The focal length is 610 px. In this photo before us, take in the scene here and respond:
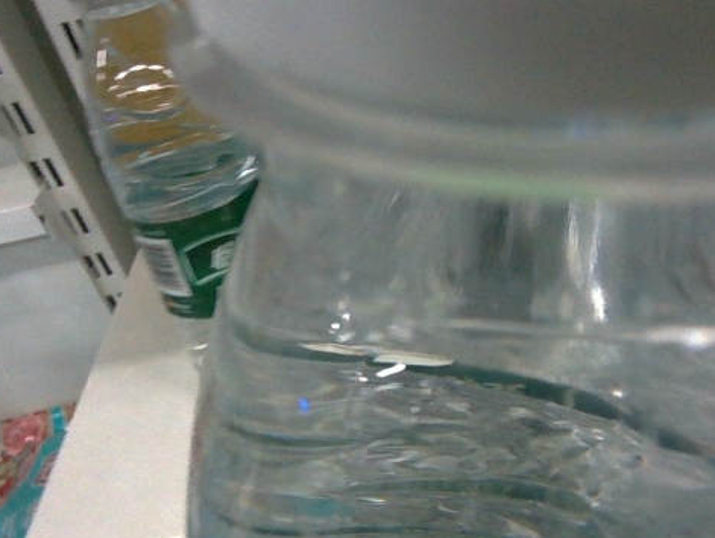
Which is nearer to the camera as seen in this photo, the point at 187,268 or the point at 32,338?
the point at 187,268

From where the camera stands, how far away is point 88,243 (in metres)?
0.59

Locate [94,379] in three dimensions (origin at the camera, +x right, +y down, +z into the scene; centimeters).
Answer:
(-16.0, 6.8, 37.6)

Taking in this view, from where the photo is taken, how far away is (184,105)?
254 millimetres

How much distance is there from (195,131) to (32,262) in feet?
1.32

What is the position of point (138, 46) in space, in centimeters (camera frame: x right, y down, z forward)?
(-8.5, -8.6, 24.6)

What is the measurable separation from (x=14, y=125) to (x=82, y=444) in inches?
12.16

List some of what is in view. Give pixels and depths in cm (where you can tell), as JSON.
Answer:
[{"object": "white shelf", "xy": [123, 446], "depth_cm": 32.6}, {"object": "clear ribbed water bottle", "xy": [532, 430]}]

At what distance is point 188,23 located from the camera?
0.24m

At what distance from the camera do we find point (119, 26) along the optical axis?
0.799 feet

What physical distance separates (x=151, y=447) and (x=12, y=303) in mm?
364

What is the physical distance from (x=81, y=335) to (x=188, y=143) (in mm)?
448

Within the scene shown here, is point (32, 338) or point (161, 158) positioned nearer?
point (161, 158)

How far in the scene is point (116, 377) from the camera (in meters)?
0.37

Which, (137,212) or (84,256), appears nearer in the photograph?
(137,212)

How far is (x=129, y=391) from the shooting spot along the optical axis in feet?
1.19

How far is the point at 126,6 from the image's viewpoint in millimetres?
242

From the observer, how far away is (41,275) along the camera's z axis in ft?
1.94
